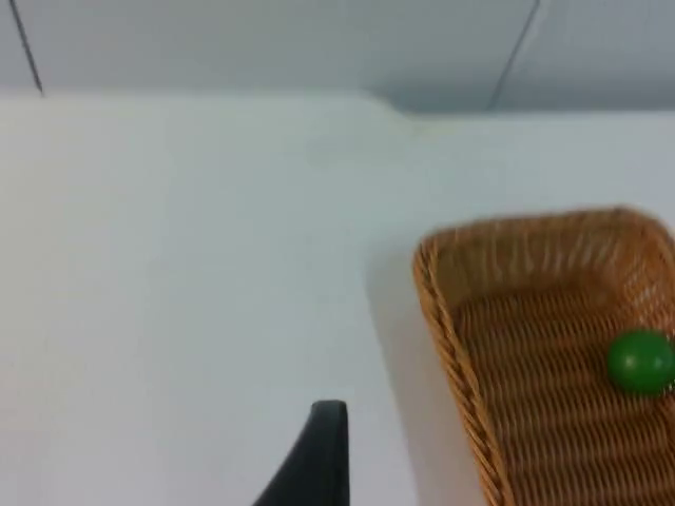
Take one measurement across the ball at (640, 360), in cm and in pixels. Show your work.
Physical size ≈ 4.5 cm
Edges: (640, 329), (640, 394)
Apparent size = 394 - 329 = 65 px
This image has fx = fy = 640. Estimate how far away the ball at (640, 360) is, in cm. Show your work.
Depth = focal length × physical size / apparent size = 640 × 4.5 / 65 = 44.3 cm
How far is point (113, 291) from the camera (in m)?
0.47
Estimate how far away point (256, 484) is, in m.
0.41
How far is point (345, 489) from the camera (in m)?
0.14
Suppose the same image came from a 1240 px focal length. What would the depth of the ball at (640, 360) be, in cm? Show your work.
Depth = focal length × physical size / apparent size = 1240 × 4.5 / 65 = 85.8 cm
